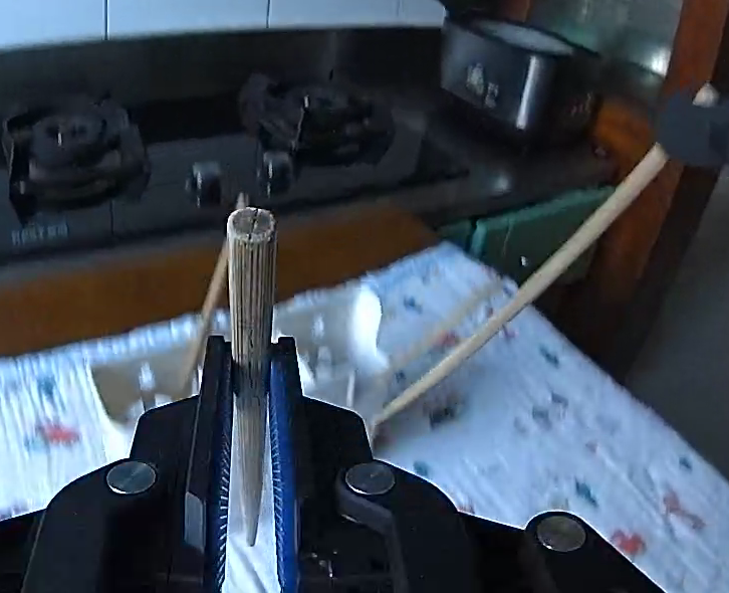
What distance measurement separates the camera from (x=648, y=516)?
471mm

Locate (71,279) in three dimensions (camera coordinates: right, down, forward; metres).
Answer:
(-0.306, -0.011, 0.603)

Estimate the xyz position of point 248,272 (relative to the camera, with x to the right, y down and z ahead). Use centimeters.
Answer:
(-2.0, -0.4, 10.7)

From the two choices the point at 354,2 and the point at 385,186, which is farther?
the point at 354,2

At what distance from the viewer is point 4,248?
62.9cm

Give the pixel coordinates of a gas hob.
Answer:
[197, 164]

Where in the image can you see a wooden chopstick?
(252, 294)

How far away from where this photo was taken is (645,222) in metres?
1.162

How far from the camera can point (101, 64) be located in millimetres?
964

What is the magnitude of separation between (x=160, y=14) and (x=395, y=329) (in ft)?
2.509

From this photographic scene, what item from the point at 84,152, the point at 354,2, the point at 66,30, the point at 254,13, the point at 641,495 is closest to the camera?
the point at 641,495

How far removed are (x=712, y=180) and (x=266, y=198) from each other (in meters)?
1.019

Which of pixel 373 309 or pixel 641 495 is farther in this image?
pixel 641 495

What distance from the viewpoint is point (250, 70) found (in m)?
1.136

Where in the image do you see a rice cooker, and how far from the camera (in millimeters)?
(508, 53), 1030 millimeters

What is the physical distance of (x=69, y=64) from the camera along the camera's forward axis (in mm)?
928

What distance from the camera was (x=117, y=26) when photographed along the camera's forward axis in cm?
96.3

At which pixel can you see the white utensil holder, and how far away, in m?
[347, 330], 0.438 m

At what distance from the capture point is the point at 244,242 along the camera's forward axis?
0.340ft

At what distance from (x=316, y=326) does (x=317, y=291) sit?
0.236m

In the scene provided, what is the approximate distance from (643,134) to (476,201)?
45.2cm
